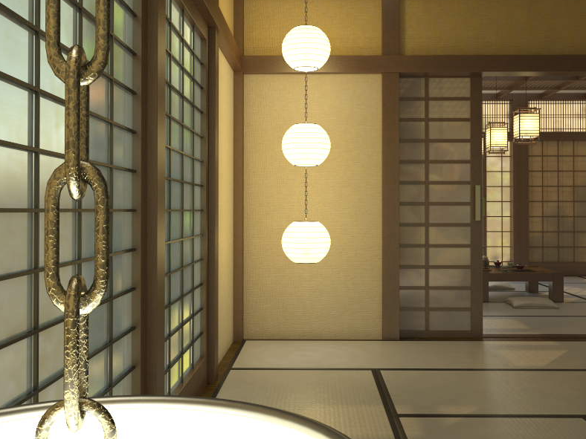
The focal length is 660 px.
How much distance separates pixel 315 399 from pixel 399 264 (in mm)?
2139

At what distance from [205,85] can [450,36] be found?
2.45 m

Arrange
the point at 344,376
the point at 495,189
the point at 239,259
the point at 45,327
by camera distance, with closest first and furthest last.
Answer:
the point at 45,327
the point at 344,376
the point at 239,259
the point at 495,189

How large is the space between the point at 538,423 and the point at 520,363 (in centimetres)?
133

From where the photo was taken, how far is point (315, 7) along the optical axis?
5508mm

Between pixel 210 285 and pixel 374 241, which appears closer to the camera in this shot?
pixel 210 285

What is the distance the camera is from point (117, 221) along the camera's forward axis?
2350 mm

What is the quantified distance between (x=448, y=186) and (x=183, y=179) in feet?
9.50

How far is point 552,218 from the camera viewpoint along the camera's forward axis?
10.8m

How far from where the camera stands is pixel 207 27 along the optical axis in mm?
4078

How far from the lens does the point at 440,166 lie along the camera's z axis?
5622 mm

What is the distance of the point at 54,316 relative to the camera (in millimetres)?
1790

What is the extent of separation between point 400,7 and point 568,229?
6675mm

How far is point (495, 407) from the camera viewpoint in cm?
359

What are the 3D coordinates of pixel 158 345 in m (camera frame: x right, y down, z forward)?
(-0.54, 0.50, 2.67)

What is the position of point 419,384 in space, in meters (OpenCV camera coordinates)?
(0.78, 1.01, 4.07)

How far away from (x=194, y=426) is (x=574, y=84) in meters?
10.5

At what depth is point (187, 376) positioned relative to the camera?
11.7 feet

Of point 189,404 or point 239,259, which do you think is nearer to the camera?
point 189,404

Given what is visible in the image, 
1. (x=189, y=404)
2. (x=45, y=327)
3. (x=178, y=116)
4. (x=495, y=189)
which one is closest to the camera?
(x=189, y=404)

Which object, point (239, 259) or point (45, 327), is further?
point (239, 259)

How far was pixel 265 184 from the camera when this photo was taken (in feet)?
18.2

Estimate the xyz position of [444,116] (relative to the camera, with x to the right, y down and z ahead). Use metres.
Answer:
(1.30, -0.89, 5.61)
